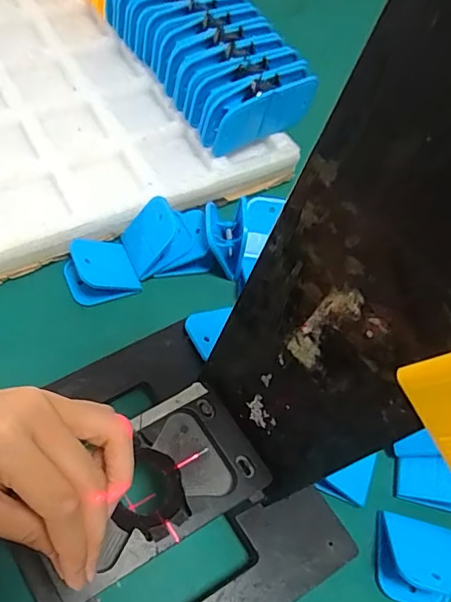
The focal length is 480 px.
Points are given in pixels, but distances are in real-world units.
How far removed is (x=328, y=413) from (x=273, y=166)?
0.316 meters

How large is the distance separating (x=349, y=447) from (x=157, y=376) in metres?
0.163

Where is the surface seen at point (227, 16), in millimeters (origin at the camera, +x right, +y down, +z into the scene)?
(-6, -251, 497)

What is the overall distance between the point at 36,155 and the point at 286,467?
13.09 inches

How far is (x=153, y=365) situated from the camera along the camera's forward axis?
1.125 feet

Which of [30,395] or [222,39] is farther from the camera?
[222,39]

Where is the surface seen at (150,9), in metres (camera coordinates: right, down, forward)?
(-0.074, -0.256, 0.480)

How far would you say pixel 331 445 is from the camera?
0.723ft

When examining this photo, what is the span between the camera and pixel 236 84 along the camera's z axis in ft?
1.476

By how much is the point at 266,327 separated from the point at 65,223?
0.227 meters

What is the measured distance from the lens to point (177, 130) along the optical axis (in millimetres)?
481

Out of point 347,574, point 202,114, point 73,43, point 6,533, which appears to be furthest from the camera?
point 73,43

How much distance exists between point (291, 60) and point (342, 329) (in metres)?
0.369

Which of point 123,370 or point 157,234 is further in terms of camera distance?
point 157,234

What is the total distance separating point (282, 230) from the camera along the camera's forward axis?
0.639 feet

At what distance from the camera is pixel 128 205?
41.3 cm

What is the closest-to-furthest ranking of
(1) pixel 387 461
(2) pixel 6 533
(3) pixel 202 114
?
(2) pixel 6 533, (1) pixel 387 461, (3) pixel 202 114

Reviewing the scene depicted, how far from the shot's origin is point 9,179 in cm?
40.0

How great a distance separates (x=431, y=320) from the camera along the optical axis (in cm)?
15.7

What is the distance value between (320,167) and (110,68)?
41.4 centimetres

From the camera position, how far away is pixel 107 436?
0.217 m

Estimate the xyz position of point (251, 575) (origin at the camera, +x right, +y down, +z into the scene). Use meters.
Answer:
(0.016, 0.170, 0.281)

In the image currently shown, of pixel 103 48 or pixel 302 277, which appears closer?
pixel 302 277
